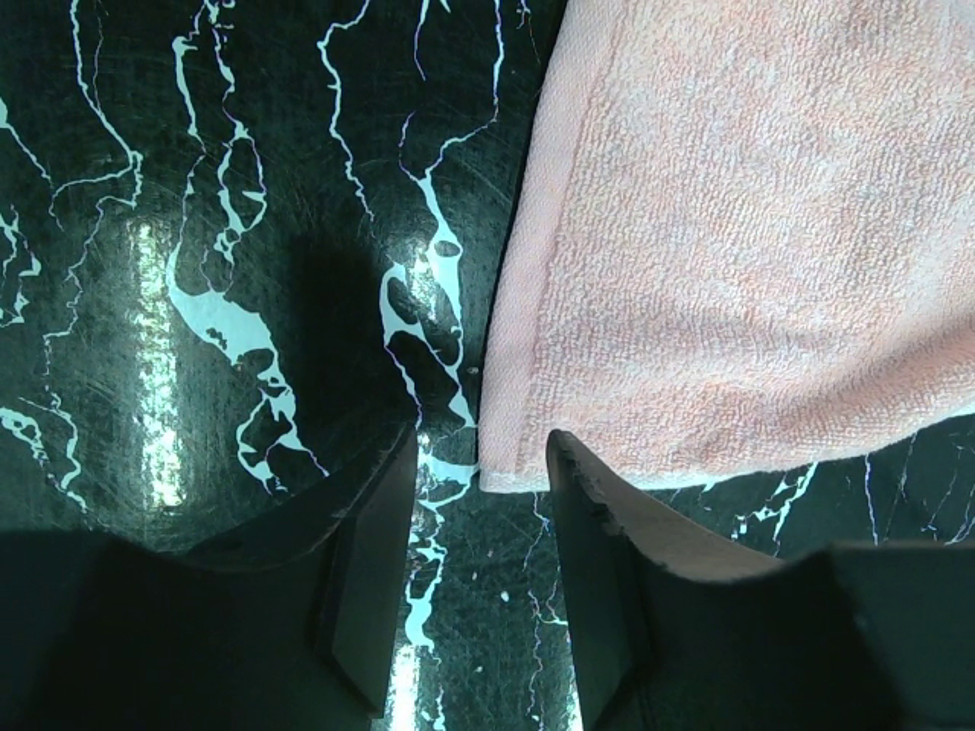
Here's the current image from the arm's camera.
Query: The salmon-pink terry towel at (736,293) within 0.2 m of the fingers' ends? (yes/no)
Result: Yes
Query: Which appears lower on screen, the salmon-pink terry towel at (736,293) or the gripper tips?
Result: The gripper tips
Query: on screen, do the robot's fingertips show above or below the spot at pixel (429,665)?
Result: Above
